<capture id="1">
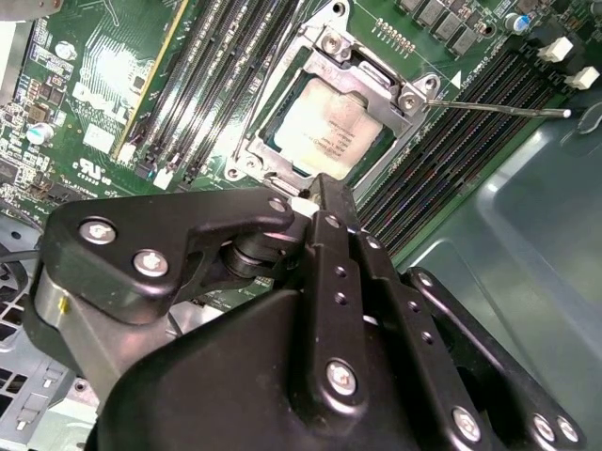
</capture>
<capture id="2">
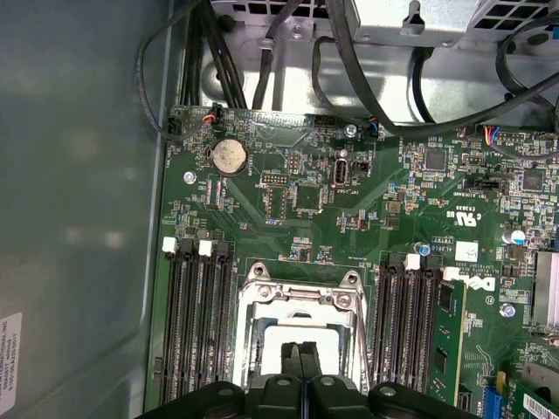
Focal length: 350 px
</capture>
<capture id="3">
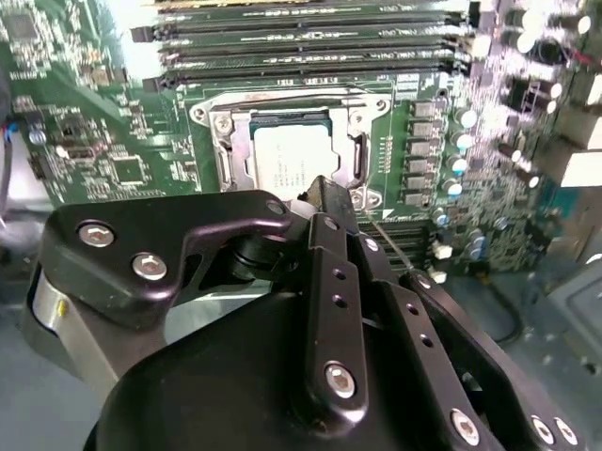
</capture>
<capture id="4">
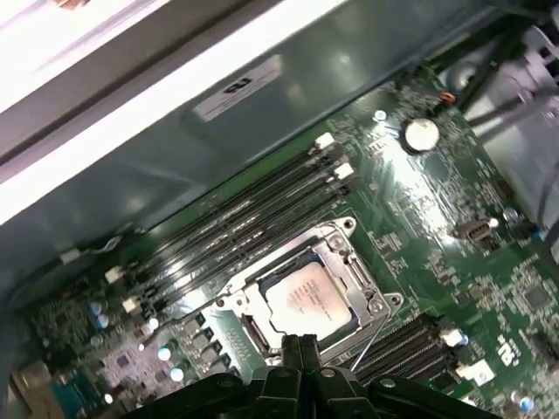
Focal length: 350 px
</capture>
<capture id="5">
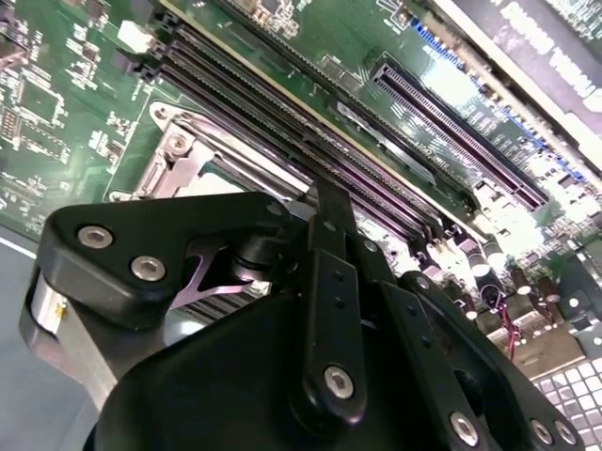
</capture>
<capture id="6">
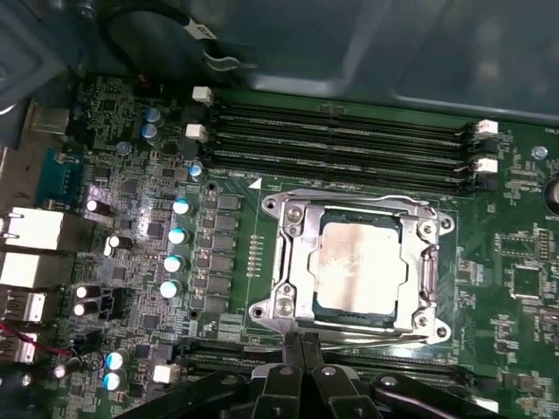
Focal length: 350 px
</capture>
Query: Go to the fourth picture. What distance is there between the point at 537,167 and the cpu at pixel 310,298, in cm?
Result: 17.4 centimetres
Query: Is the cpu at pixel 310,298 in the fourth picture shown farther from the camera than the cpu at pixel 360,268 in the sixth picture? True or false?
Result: true
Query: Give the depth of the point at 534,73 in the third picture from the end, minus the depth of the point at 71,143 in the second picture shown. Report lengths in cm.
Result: 10.0 centimetres
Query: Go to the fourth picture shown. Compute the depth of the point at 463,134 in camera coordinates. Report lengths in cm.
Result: 21.5 centimetres
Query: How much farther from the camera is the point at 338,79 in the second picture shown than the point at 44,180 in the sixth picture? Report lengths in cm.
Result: 4.9 centimetres
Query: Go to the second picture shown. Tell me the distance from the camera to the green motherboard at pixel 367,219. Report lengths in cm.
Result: 20.7 centimetres
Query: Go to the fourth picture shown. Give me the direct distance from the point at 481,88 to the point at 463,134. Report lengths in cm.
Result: 3.7 centimetres
